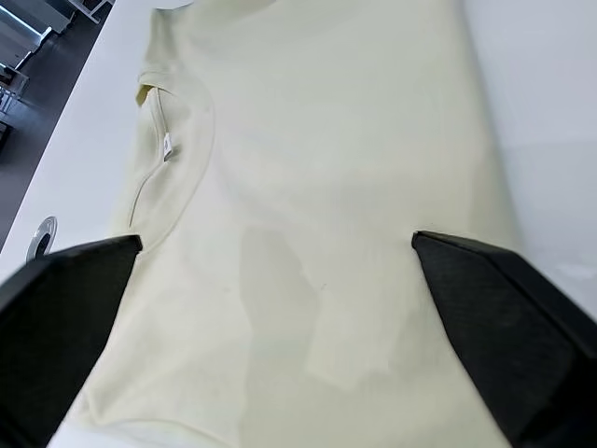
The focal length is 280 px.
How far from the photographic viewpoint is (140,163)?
9.06 inches

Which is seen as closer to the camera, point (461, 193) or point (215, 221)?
point (461, 193)

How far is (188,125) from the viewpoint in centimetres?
19.7

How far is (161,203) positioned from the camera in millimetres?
200

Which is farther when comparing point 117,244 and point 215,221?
point 215,221

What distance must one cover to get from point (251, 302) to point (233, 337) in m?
0.018

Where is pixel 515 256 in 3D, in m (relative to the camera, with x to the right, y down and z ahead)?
(0.051, 0.005, 0.066)

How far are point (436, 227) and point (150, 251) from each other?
6.63 inches

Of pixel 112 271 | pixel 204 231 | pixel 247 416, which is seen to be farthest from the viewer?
pixel 204 231

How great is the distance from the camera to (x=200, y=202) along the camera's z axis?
175 millimetres

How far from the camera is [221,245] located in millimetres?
154

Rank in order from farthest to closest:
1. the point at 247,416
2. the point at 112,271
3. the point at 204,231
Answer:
the point at 204,231
the point at 247,416
the point at 112,271

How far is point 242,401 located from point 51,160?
460 mm

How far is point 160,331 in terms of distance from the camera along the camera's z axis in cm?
15.5

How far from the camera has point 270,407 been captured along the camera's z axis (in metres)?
0.114

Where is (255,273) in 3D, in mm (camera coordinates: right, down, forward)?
(-21, 18, 136)

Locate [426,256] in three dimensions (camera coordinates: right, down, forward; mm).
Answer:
(41, 6, 89)

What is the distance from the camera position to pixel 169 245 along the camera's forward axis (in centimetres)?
17.8

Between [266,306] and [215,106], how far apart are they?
0.145 meters

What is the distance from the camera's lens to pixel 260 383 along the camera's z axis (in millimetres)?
119

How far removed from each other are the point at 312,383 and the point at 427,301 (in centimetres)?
5.2

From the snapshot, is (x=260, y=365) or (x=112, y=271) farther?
(x=260, y=365)

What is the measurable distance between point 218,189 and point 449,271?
0.131 meters
